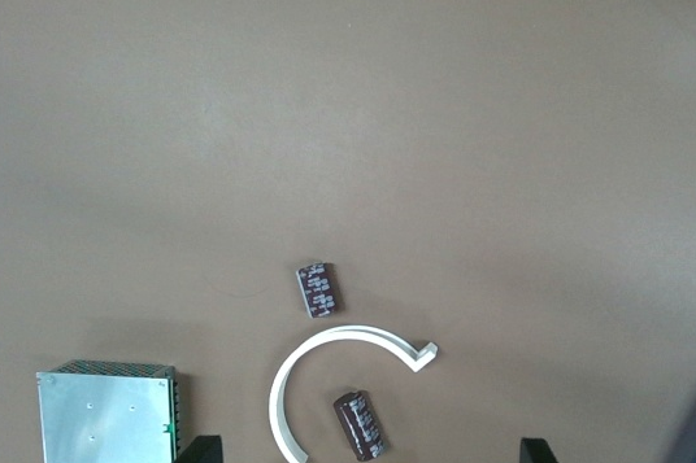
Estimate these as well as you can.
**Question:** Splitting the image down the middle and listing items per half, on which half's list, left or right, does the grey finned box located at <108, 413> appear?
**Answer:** left

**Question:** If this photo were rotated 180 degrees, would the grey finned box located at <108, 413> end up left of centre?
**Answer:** no

